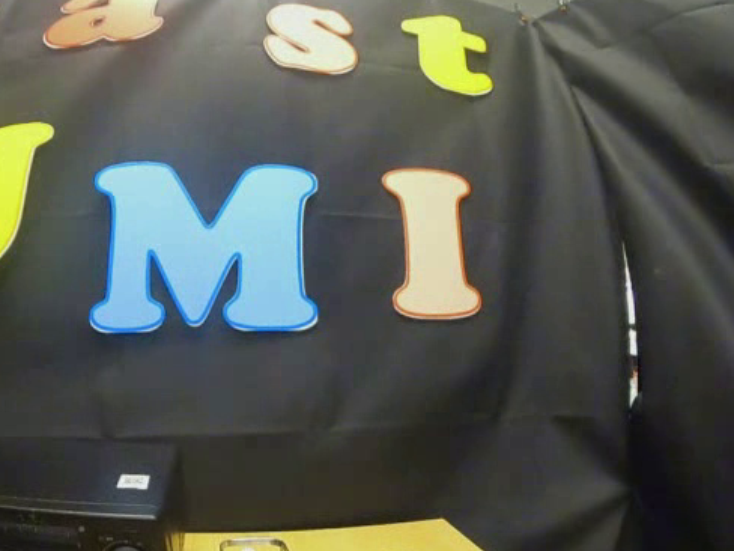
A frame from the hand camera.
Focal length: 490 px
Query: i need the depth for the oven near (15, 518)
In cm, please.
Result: It's about 25.5 cm away.
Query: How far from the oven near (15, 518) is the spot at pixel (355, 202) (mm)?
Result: Around 669 mm.
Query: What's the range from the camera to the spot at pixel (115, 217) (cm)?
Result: About 64.5 cm from the camera.
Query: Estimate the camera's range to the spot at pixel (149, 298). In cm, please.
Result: About 63.7 cm.
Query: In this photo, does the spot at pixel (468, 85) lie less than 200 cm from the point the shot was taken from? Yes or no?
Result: Yes.
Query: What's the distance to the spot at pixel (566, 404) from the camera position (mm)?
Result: About 792 mm from the camera.
